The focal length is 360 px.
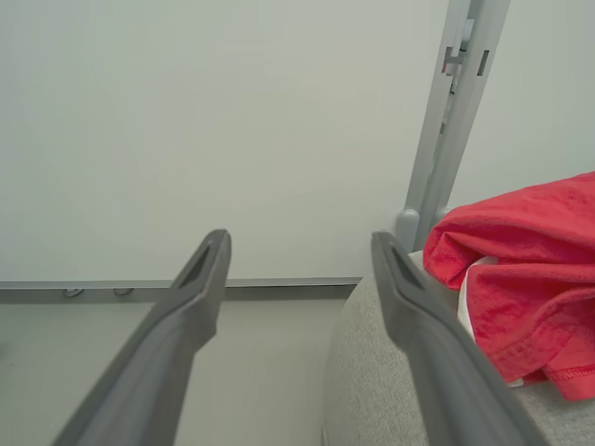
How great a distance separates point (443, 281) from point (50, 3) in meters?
0.555

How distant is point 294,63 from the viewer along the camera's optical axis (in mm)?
490

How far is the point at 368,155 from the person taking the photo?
22.57 inches

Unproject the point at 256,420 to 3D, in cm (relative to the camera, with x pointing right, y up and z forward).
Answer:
(-6.2, -30.1, 54.3)

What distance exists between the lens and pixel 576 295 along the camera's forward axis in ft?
0.634

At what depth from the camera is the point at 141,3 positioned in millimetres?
431

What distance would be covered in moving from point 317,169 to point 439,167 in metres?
0.207

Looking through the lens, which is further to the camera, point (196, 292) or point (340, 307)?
point (340, 307)

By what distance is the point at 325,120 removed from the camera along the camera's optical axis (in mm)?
537

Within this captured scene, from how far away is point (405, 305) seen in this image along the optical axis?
0.273ft

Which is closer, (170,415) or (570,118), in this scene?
(170,415)

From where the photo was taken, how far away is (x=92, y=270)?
65.4cm

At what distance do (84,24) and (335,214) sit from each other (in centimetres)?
46.6

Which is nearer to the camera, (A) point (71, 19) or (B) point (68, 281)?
(A) point (71, 19)

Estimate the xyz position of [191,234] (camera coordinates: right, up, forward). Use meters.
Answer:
(-0.189, -0.020, 0.626)

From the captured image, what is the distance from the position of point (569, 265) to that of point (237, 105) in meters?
0.442

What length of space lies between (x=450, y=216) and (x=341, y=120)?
29.6 cm

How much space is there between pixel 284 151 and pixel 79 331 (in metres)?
0.523

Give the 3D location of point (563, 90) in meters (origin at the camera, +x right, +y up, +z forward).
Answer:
(0.410, 0.204, 0.536)

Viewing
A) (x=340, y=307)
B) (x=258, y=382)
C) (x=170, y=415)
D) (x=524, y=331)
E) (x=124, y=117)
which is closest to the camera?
(x=170, y=415)

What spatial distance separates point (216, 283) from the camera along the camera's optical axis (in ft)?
0.308

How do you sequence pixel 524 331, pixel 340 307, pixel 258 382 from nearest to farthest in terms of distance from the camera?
1. pixel 524 331
2. pixel 258 382
3. pixel 340 307

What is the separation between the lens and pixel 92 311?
0.708 metres
